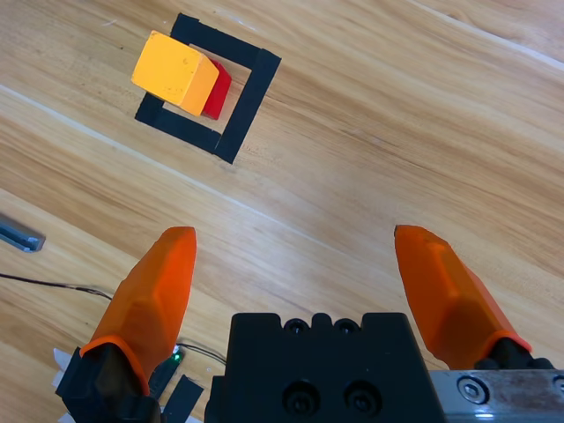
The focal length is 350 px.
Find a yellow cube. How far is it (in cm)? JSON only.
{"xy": [173, 70], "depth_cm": 23.1}
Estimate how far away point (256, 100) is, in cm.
30.7
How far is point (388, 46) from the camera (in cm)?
29.2
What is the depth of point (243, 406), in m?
0.06
